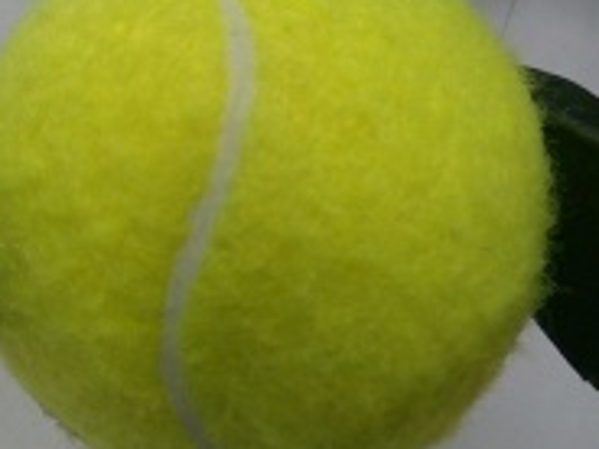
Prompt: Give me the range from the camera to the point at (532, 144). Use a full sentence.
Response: The image puts the point at (532, 144) at a depth of 8.5 centimeters.

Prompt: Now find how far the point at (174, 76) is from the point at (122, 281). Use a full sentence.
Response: The direct distance between the point at (122, 281) and the point at (174, 76) works out to 2.1 centimeters.

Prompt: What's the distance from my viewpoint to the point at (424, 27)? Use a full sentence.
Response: The distance between the lens and the point at (424, 27) is 7.7 centimeters.

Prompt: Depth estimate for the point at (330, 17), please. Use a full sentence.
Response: The distance between the lens and the point at (330, 17) is 7.2 centimeters.

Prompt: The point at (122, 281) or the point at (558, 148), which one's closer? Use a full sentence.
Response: Of the two, the point at (558, 148) and the point at (122, 281), the one nearest the camera is the point at (122, 281).

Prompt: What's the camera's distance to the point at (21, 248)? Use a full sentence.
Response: Seen from the camera, the point at (21, 248) lies at a depth of 7.4 centimeters.

